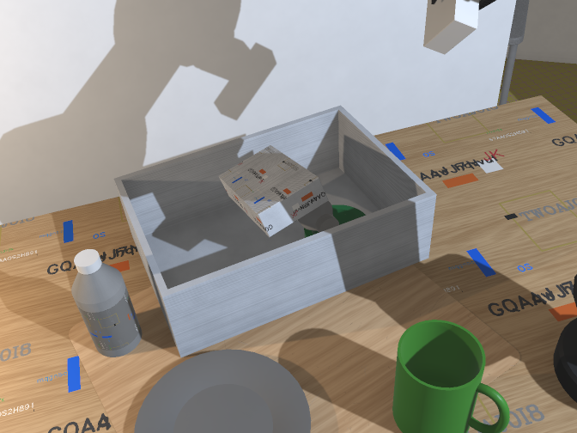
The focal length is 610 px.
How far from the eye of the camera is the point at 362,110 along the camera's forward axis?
1.28 metres

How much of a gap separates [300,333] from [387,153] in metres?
0.29

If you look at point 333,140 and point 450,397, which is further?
point 333,140

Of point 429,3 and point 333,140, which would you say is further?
point 333,140

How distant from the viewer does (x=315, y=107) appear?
1237 mm

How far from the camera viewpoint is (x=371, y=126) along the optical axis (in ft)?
4.30

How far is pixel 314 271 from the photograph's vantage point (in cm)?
80.5

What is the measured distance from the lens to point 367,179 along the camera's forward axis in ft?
3.20

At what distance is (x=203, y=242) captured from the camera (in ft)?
3.11

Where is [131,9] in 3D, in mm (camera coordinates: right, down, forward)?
(-260, -344, 1003)

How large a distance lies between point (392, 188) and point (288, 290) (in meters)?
0.23

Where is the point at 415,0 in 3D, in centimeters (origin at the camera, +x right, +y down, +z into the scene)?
(23.5, -40.2, 115.3)

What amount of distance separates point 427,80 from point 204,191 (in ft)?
1.88

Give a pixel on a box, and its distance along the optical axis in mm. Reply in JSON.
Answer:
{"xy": [273, 189], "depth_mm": 810}

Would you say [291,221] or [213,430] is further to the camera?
[291,221]

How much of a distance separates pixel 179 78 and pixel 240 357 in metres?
0.56

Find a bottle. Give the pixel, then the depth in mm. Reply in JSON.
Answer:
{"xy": [105, 305], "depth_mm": 734}

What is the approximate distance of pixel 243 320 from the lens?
0.80 meters

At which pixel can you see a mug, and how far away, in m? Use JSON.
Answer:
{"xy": [441, 367], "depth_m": 0.720}

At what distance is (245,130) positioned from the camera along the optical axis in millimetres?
1220
